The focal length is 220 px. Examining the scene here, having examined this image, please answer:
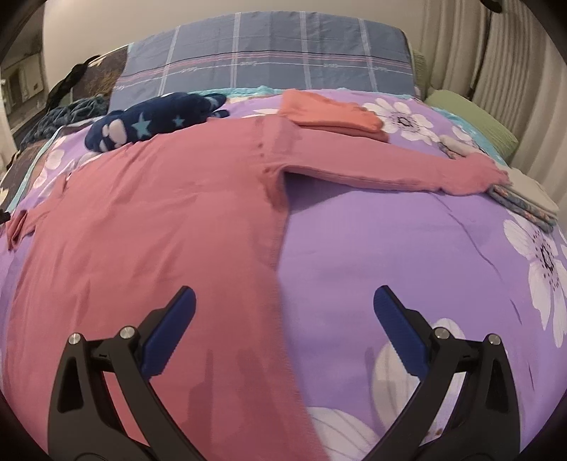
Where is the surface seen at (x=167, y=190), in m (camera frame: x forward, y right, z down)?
(0.228, -0.136, -0.040)

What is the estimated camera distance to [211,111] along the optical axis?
418mm

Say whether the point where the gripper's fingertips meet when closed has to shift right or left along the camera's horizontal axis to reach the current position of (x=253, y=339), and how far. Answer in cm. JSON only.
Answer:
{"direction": "left", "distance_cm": 2.1}

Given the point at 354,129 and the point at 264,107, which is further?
the point at 264,107

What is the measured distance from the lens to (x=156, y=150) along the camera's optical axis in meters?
0.283

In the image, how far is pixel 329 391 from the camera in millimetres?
108

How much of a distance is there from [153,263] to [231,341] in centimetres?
9.8

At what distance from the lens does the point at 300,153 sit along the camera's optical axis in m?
0.239

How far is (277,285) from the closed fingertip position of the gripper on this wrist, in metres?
0.024

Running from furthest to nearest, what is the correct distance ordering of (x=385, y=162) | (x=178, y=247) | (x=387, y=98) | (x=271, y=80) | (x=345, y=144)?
(x=271, y=80) > (x=387, y=98) > (x=345, y=144) > (x=385, y=162) > (x=178, y=247)

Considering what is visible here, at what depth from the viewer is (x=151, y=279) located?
6.00 inches

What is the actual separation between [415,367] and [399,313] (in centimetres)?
2.6

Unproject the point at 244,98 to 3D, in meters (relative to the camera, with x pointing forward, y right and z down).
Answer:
(0.669, -0.138, -0.445)

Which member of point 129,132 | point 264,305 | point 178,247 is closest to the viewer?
point 264,305

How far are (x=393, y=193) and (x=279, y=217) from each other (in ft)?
0.415

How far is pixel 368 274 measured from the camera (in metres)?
0.158

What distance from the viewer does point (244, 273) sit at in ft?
0.516

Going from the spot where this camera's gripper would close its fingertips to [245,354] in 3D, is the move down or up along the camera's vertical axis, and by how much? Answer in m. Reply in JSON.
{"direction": "down", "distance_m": 0.046}

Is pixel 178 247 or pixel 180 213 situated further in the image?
pixel 180 213

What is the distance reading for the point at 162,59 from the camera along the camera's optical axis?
0.659 m

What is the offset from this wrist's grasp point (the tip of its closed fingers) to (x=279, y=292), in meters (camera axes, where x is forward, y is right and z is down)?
(0.019, -0.005, 0.010)

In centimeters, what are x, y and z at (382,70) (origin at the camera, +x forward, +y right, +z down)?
(76.6, 46.6, -73.3)

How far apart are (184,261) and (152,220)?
70mm

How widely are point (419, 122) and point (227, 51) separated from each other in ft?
2.627

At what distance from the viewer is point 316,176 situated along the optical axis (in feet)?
0.686

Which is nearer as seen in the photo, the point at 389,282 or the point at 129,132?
the point at 389,282

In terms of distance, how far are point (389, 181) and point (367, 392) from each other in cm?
20.1
